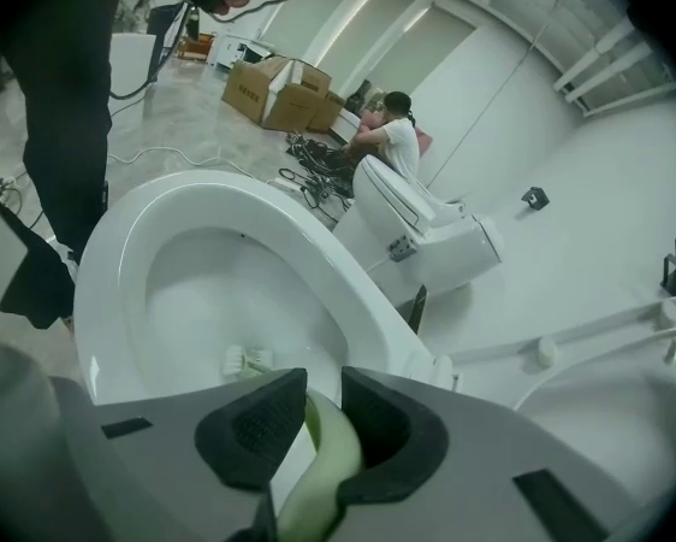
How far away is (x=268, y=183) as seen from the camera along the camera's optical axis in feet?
3.171

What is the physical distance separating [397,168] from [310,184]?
2.111ft

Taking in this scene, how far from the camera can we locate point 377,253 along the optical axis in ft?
2.747

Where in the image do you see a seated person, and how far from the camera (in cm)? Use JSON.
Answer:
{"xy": [398, 141], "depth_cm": 112.4}

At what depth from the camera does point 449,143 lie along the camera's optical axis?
67.75 inches

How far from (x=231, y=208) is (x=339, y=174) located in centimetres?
143.5

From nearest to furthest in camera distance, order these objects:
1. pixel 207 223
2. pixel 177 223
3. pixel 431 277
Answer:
pixel 177 223
pixel 207 223
pixel 431 277

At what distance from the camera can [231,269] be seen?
0.306 meters

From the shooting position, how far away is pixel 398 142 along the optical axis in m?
1.131

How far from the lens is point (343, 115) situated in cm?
220.7

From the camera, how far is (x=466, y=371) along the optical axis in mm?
232

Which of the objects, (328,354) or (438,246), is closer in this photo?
(328,354)

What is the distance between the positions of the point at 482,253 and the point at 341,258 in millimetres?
573

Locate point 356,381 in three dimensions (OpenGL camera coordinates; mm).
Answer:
(11, -60, -89)

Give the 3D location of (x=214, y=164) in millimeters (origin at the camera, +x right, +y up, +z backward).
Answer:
(-667, 596, -799)

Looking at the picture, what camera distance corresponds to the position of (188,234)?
233 mm

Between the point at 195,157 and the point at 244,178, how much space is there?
928 mm

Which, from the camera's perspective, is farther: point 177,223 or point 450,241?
point 450,241
